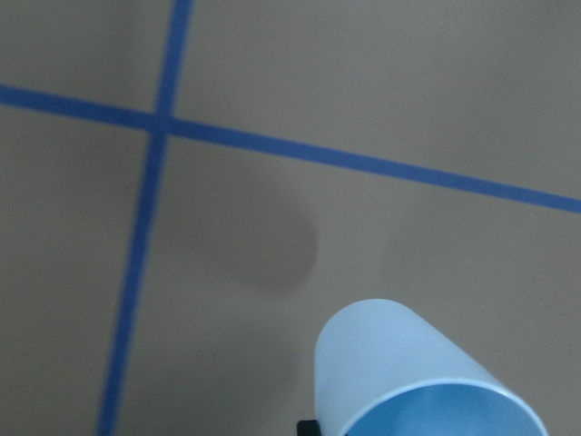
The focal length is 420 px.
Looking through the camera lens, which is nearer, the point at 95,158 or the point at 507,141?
the point at 95,158

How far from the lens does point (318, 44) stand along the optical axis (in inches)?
9.75

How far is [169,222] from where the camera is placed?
24.2 cm

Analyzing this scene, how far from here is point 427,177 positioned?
0.278 meters

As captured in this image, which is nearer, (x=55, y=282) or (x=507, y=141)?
(x=55, y=282)

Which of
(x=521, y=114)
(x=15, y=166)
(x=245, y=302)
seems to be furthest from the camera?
(x=521, y=114)

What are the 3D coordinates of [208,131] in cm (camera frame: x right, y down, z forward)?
(-4.7, -5.0, 23.9)

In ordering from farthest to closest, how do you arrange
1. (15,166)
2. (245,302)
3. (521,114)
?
(521,114) > (245,302) > (15,166)

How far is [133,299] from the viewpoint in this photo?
24.3 cm

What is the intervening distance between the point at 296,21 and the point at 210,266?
15.2 centimetres

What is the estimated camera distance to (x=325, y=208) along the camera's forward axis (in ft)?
0.866

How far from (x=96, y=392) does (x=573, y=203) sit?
0.347 meters

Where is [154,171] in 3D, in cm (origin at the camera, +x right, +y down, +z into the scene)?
(-7.6, -2.7, 23.6)

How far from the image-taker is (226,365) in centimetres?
26.4

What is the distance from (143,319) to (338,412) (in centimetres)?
14.7

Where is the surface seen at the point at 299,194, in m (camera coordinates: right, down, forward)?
(0.005, -0.015, 0.259)

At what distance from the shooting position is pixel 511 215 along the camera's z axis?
29.8 cm

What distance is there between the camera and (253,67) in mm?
241

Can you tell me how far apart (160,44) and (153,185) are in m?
0.076

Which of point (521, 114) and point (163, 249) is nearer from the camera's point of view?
point (163, 249)

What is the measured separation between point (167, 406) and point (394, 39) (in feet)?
0.868

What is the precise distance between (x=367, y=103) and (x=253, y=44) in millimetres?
76

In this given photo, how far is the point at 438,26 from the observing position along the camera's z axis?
0.264 metres
